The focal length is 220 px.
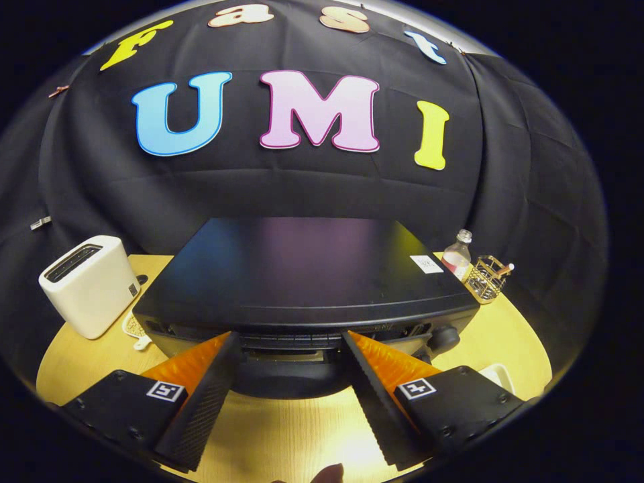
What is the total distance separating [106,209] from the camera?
16.30 inches

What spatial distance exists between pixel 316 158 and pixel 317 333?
0.52m

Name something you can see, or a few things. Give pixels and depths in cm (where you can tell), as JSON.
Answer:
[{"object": "black toaster oven", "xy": [296, 275], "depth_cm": 19.3}, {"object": "white slot toaster", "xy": [88, 285]}, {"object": "clear bottle", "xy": [456, 255]}, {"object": "gold wire basket", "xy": [486, 278]}, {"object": "round knob", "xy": [444, 337], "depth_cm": 16.8}, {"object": "wooden table", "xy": [74, 363]}]

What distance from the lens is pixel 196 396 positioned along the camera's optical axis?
5.6cm

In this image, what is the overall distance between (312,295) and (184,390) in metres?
0.12

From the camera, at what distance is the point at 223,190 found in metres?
0.53

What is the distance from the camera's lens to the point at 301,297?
166 millimetres

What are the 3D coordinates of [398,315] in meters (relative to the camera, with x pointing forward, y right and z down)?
(0.155, 0.061, 0.064)

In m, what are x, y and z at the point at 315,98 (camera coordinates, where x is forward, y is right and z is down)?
(0.450, 0.002, -0.418)

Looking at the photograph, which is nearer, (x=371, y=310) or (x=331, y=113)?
(x=371, y=310)

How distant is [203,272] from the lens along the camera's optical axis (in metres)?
0.18

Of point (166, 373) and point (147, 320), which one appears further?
point (147, 320)

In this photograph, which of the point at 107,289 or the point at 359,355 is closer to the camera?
the point at 359,355

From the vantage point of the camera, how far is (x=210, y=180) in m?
0.51

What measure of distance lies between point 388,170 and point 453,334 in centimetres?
55.3

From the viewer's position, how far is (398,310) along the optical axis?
161mm

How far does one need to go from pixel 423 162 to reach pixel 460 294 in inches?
23.18

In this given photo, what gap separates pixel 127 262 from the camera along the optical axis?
306 millimetres
